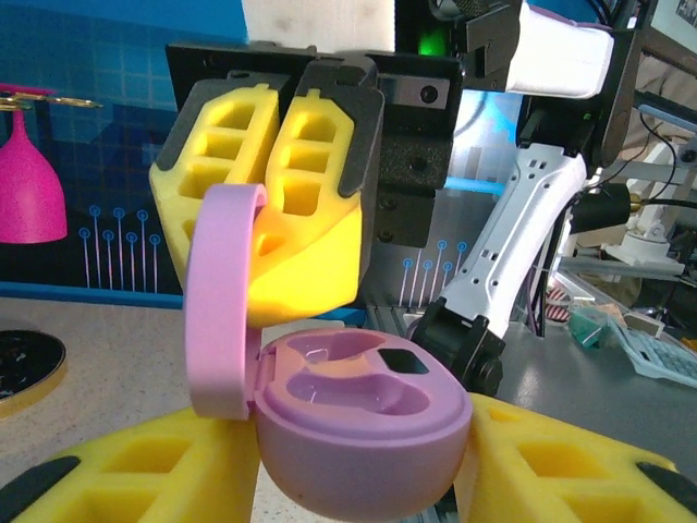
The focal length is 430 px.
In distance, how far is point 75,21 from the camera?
581 millimetres

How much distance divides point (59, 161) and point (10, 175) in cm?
20.7

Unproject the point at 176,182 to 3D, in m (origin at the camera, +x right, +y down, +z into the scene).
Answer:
(-0.042, -0.019, 0.103)

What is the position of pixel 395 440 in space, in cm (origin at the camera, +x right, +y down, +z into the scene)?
(0.7, 2.6, 6.2)

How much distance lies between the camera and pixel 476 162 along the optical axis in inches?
27.53

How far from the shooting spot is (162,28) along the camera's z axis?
59.2 cm

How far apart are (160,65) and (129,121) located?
0.313 feet

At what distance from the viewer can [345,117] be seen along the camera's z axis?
11.2cm

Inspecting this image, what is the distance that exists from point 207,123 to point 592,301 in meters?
0.988

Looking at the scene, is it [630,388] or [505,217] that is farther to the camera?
[630,388]

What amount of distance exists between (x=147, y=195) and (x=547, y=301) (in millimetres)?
705

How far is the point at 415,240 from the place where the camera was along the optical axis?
168 millimetres

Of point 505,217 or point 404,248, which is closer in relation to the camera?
point 505,217

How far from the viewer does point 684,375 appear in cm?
63.3

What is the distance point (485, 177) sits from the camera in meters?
0.709

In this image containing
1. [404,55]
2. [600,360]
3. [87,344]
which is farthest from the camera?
[600,360]

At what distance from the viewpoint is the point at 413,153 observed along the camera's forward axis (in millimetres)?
151

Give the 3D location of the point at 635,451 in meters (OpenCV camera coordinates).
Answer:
(0.044, 0.029, 0.064)

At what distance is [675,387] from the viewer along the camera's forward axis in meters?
0.631

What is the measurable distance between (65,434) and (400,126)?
448mm

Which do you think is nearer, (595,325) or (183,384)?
(183,384)

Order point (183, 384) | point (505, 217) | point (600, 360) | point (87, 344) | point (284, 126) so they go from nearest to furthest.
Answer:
point (284, 126) < point (505, 217) < point (183, 384) < point (87, 344) < point (600, 360)
